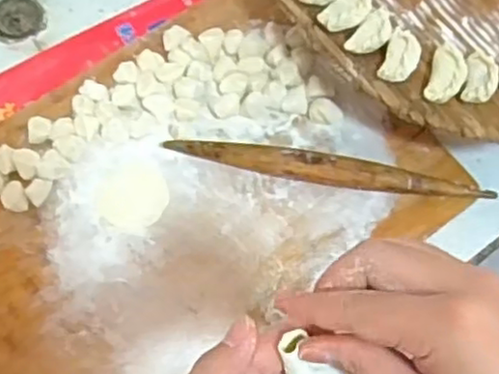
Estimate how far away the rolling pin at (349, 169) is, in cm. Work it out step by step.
Edge pixels: (164, 142), (494, 199)
Real size: about 34.3 cm
Size in the image = sqrt((494 - 164)^2 + (199 - 142)^2) = 335 px
Focal length: about 680 px
Distance from the camera = focal length * real size / size in the image = 680 * 34.3 / 335 = 69.6 cm
